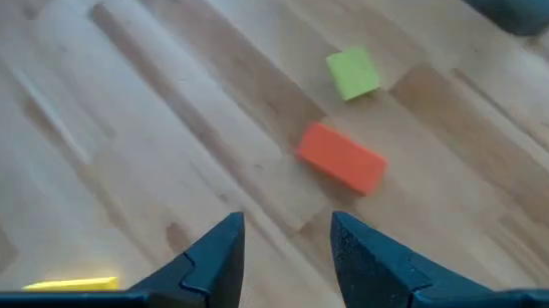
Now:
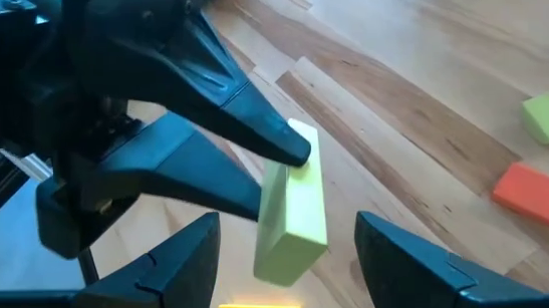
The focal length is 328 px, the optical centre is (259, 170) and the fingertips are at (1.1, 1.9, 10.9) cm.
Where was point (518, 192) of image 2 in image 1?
[320, 152]
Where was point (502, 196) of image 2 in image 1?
[306, 155]
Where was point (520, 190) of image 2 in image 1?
[322, 150]
